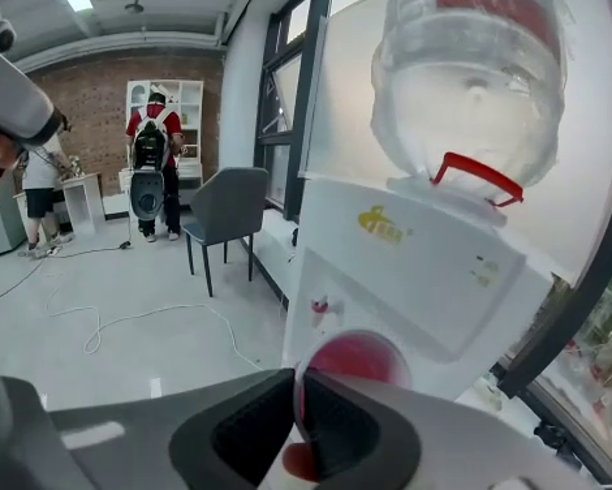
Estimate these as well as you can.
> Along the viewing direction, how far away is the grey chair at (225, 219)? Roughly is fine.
Approximately 98cm.
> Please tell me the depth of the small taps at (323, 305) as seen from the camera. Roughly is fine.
Approximately 27cm.
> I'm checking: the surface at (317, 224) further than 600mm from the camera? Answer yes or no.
No.
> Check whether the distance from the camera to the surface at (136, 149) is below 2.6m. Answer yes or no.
Yes.
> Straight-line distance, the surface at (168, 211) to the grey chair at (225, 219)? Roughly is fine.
Approximately 122cm.
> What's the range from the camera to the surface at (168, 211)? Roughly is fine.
Approximately 172cm.
